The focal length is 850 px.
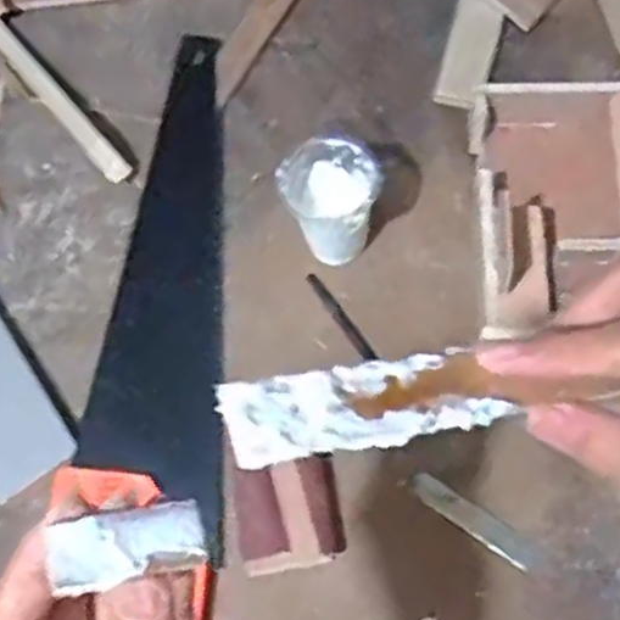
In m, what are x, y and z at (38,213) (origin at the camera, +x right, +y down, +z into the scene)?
(-0.229, -0.081, 0.724)

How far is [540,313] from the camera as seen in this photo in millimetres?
523

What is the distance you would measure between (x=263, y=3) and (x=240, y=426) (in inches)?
23.34

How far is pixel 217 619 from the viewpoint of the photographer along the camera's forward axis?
568 millimetres

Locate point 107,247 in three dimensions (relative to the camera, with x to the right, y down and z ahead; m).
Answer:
(-0.164, -0.051, 0.697)

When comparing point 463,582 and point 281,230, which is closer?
point 463,582

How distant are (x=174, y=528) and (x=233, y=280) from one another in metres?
0.433

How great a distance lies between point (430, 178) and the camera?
69.6cm

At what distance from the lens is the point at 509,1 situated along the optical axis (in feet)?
2.420

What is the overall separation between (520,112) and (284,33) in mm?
285

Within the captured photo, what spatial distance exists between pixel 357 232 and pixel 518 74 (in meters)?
0.247

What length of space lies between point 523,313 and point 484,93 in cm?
18.7

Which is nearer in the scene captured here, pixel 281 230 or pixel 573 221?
pixel 573 221

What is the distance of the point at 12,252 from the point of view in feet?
2.333

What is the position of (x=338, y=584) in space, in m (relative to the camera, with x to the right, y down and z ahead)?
(0.018, 0.179, 0.568)

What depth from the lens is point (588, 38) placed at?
0.737 meters

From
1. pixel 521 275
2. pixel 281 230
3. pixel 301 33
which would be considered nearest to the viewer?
pixel 521 275

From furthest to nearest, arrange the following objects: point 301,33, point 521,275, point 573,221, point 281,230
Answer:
point 301,33
point 281,230
point 573,221
point 521,275

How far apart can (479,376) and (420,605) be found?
0.347m

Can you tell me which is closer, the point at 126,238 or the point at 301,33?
the point at 126,238

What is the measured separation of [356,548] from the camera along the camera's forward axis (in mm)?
575

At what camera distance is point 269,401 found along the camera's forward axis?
236 mm

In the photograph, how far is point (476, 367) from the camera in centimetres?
26.2
